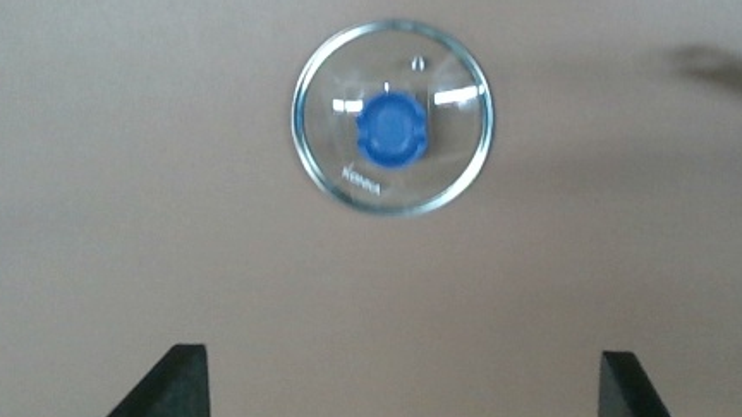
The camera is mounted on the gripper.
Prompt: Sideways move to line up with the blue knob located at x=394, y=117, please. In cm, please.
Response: Left: 3.2 cm

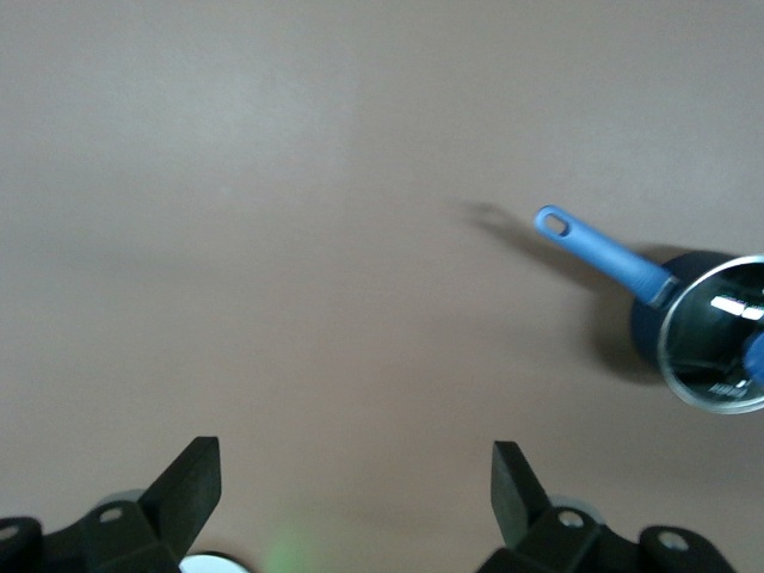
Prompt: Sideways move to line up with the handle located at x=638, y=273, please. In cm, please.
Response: Right: 25.9 cm

